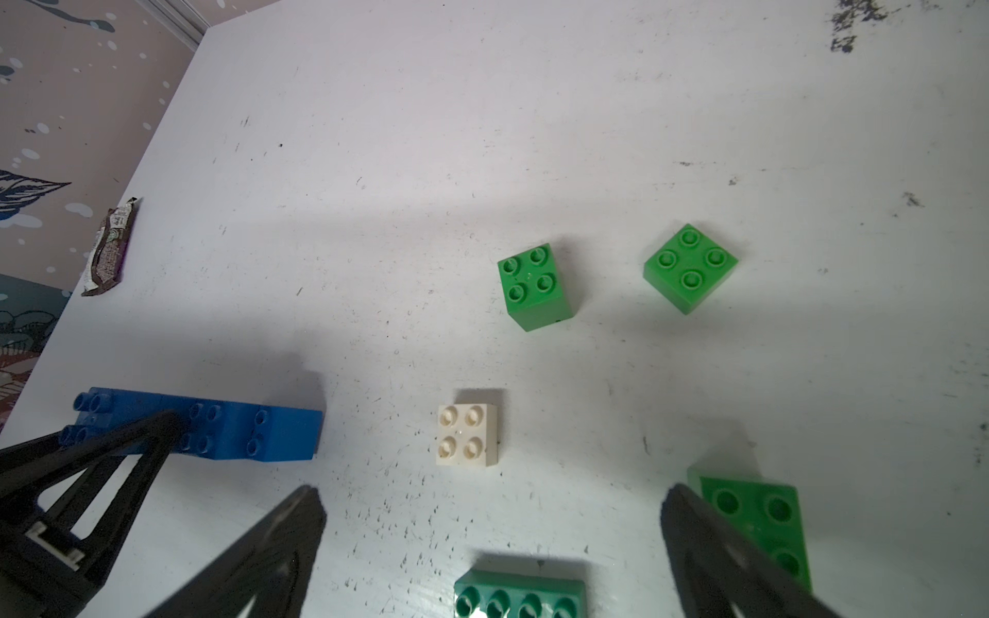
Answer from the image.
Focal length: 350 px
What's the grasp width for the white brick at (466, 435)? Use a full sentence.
For the white brick at (466, 435), the width is 35 millimeters.
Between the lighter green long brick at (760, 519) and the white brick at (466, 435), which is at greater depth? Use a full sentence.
Between the lighter green long brick at (760, 519) and the white brick at (466, 435), the one lying at greater depth is the white brick.
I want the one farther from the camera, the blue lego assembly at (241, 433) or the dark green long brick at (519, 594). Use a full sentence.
Measured from the camera, the farther of the blue lego assembly at (241, 433) and the dark green long brick at (519, 594) is the blue lego assembly.
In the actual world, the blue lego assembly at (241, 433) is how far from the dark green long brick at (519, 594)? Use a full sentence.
The segment joining the blue lego assembly at (241, 433) and the dark green long brick at (519, 594) has a length of 186 millimeters.
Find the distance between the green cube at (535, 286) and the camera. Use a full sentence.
From where the picture was taken, the green cube at (535, 286) is about 189 millimeters away.
